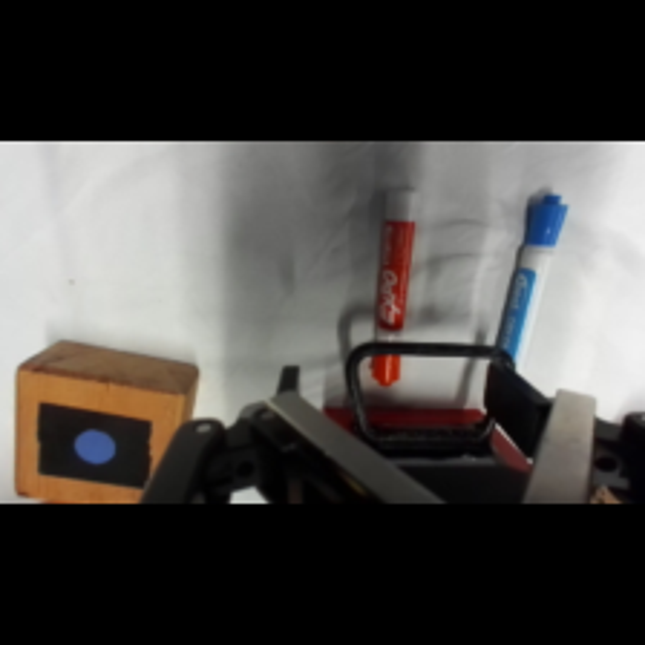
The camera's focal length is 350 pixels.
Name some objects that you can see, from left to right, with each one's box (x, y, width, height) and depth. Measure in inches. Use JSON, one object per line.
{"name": "wooden block", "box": [14, 343, 185, 161], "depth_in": 7.9}
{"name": "red marker", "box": [371, 190, 44, 196], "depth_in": 8.2}
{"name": "blue marker", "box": [498, 196, 69, 173], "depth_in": 8.5}

